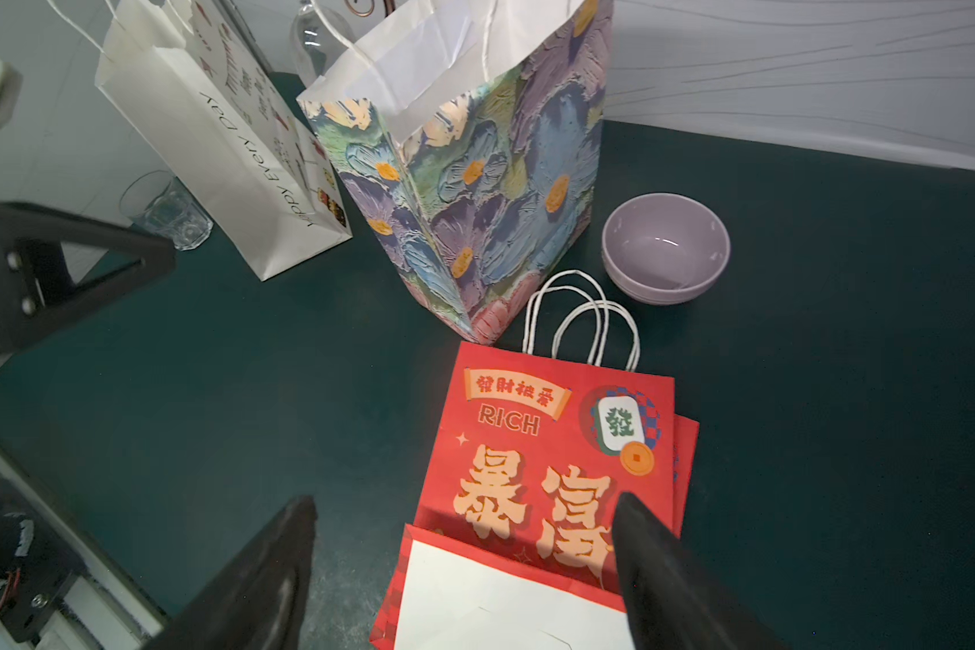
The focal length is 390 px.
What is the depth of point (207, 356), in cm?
50.9
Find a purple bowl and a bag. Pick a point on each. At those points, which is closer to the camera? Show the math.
Purple bowl: pixel (664, 237), depth: about 43.5 cm
Bag: pixel (181, 77), depth: about 37.1 cm
Compare the depths: 37.1 < 43.5
Closer: bag
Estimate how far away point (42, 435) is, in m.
0.50
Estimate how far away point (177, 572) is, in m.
0.39
